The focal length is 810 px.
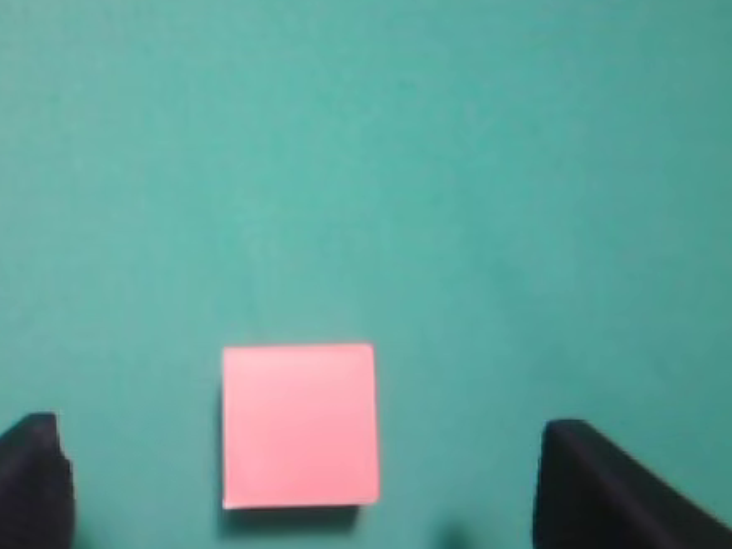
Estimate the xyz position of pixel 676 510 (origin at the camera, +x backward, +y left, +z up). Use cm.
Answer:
(-9.5, -3.4, -2.6)

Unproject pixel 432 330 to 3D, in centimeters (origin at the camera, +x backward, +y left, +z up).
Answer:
(-19.0, -1.5, -1.3)

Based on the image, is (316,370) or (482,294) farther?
(482,294)

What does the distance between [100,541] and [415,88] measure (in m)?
0.13

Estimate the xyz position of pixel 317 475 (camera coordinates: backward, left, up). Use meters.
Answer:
(-0.158, 0.009, -0.038)

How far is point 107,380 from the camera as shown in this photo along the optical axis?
0.601 ft

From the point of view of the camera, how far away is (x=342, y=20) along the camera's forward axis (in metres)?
0.20

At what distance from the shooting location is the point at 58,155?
18.7 centimetres

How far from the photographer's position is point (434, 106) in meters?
0.20

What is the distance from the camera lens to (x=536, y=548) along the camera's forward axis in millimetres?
122

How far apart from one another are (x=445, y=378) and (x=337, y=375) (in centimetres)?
3.7

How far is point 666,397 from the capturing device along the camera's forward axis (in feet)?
0.63

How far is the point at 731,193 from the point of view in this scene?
0.20 m

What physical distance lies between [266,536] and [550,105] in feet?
0.39

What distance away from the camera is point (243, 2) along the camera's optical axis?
194 millimetres

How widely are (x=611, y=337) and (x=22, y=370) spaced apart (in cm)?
13.4

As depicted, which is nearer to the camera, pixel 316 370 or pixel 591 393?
pixel 316 370

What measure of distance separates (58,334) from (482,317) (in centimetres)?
9.7

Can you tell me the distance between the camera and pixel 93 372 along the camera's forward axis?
183 millimetres

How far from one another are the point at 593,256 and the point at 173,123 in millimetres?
103
